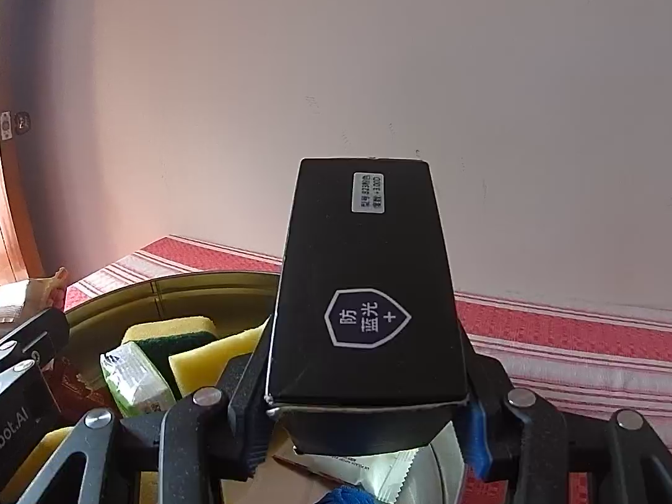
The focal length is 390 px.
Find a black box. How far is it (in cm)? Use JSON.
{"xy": [365, 369], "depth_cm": 8.5}
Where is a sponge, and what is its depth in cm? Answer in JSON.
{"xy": [200, 366], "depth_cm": 17.3}
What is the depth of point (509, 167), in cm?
33.0
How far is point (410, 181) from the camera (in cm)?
13.4
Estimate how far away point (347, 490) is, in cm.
14.5
